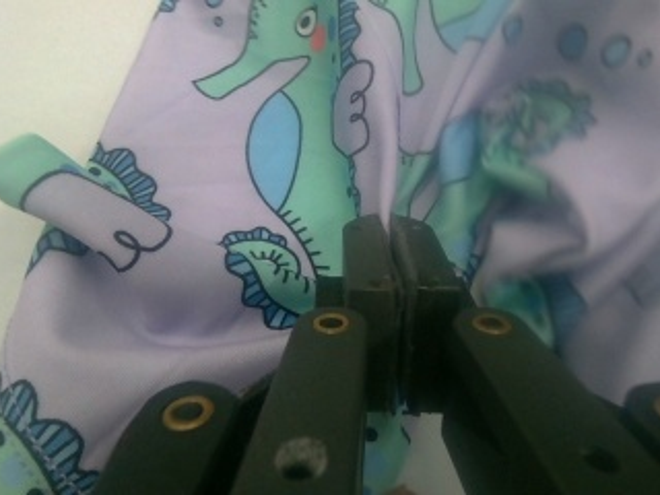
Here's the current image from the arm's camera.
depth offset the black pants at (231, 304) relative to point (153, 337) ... not in this picture
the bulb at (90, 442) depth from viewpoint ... not found
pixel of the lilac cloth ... (211, 155)
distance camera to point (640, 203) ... 0.106 m
